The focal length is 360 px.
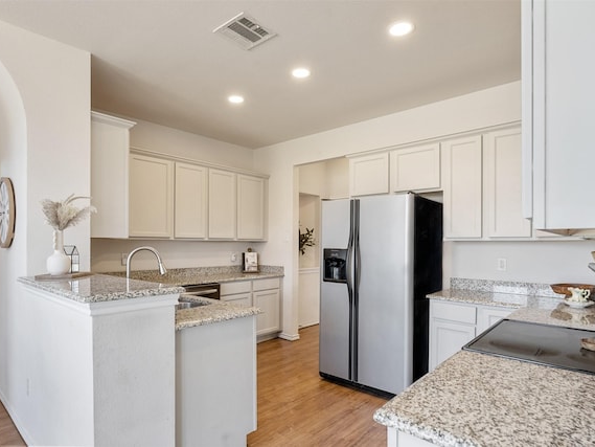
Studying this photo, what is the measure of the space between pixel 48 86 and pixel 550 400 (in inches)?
120

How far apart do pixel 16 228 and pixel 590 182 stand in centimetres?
298

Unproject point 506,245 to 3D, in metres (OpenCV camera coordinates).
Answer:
(1.87, 0.20, 3.29)

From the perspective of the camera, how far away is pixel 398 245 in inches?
120

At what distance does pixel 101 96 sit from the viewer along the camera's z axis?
334 cm

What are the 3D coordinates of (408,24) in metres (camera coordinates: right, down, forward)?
(0.69, -1.24, 2.27)

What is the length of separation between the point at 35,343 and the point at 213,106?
8.29 ft

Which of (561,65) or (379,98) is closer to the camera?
(561,65)

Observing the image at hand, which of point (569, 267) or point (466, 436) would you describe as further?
point (569, 267)

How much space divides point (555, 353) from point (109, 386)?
1804mm

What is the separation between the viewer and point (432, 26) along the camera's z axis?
230 centimetres

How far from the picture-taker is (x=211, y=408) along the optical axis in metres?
1.96

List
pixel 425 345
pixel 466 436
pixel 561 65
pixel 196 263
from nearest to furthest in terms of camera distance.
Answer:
pixel 561 65
pixel 466 436
pixel 425 345
pixel 196 263

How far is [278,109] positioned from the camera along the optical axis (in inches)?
146

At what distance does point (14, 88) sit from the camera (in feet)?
7.37

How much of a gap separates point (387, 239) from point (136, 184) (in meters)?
2.58

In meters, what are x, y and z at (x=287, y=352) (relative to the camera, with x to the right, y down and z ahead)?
(-0.13, 1.54, 4.30)

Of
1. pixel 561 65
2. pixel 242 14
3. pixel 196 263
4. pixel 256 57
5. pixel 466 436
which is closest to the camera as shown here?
pixel 561 65

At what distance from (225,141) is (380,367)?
347 centimetres

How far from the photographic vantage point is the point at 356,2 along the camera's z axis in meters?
2.06

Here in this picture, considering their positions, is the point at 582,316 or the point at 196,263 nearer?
the point at 582,316

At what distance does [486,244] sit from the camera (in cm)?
340

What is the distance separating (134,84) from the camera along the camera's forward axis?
3.07m
